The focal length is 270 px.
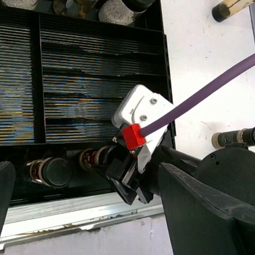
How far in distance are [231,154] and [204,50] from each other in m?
0.51

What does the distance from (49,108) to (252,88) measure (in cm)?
55.3

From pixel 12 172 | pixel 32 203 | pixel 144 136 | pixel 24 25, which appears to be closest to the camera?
pixel 12 172

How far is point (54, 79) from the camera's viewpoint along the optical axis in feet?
1.49

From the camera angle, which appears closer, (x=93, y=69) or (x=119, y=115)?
(x=119, y=115)

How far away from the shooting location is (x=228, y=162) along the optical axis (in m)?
0.21

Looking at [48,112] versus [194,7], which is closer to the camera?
[48,112]

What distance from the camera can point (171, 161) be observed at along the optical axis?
29.0 cm

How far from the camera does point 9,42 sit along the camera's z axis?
42.4 centimetres

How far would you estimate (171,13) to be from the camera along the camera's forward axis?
631 millimetres

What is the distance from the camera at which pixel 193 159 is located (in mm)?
289

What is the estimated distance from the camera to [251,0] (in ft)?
2.08

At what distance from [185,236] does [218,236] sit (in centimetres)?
3.1

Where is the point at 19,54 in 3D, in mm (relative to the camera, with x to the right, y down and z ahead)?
(-181, -123, 430)

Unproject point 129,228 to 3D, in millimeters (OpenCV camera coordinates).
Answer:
(3, 191, 495)

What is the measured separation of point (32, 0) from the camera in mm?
405

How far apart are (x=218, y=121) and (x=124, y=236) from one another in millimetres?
352

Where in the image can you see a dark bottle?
(234, 138)
